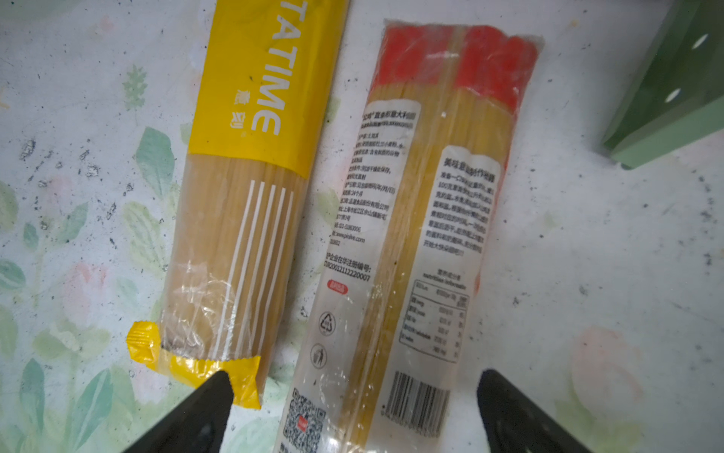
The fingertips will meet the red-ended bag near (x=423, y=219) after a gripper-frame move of 1.4 inches to the right, 1.6 inches up and 2.1 inches forward.
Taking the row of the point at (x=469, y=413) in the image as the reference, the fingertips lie above it.
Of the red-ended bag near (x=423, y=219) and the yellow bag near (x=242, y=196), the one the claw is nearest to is the red-ended bag.
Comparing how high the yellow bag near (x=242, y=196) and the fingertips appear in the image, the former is higher.
